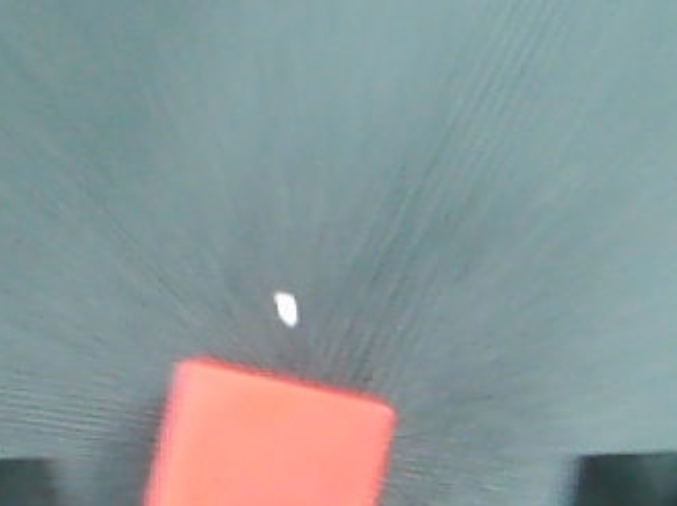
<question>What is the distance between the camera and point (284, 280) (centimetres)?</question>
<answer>21.5 centimetres</answer>
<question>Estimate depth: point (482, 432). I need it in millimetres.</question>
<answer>214 millimetres</answer>
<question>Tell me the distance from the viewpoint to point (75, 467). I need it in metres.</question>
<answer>0.207 metres</answer>
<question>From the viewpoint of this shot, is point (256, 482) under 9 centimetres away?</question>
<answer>no</answer>
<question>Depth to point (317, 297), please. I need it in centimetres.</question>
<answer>21.5 centimetres</answer>
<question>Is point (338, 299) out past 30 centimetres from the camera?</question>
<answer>no</answer>
